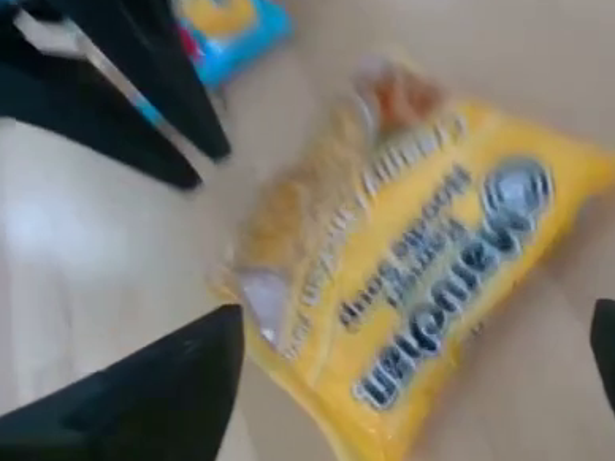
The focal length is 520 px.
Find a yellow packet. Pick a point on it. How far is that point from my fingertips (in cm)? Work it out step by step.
Where the fingertips would meet: at (420, 328), depth ≈ 10.9 cm
Yellow packet: at (419, 295), depth ≈ 18.0 cm
Ahead = object depth - fingertip depth = 18.0 - 10.9 = 7.1 cm
Right of the fingertips ≈ 0.7 cm
Down from the fingertips ≈ 0.1 cm
Distance = sqrt(ahead^2 + right^2 + down^2) = sqrt(7.1^2 + 0.7^2 + 0.1^2) = 7.1 cm
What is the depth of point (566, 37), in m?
0.219
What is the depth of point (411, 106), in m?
0.212
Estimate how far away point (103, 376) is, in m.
0.070
